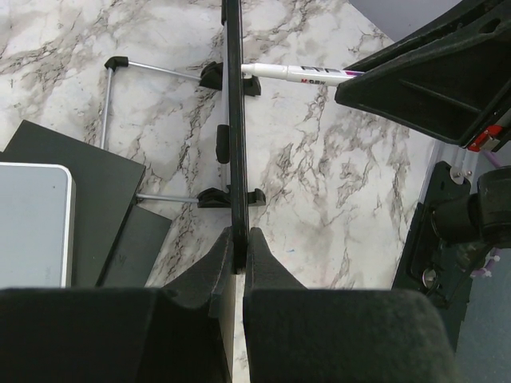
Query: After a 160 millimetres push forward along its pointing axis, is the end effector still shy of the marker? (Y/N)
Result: N
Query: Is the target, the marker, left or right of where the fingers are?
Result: Right
